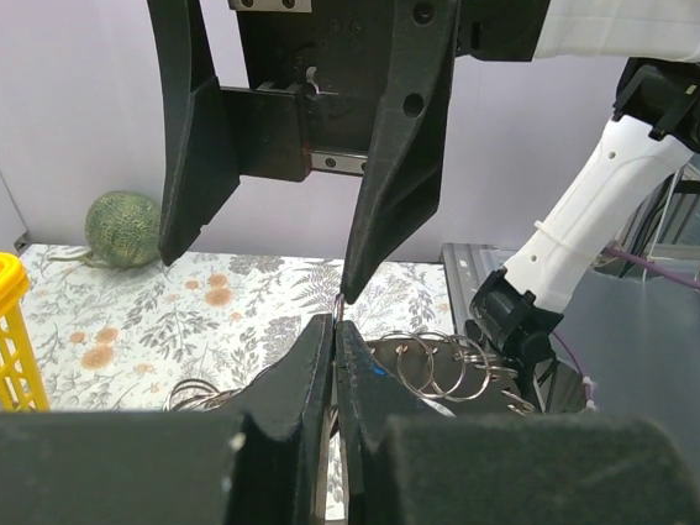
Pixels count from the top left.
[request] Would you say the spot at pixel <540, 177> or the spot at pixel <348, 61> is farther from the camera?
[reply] the spot at pixel <540, 177>
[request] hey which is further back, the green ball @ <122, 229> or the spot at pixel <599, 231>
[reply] The more distant is the green ball @ <122, 229>.
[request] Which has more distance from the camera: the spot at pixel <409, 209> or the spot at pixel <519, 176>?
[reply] The spot at pixel <519, 176>.
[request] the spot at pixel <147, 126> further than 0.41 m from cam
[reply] yep
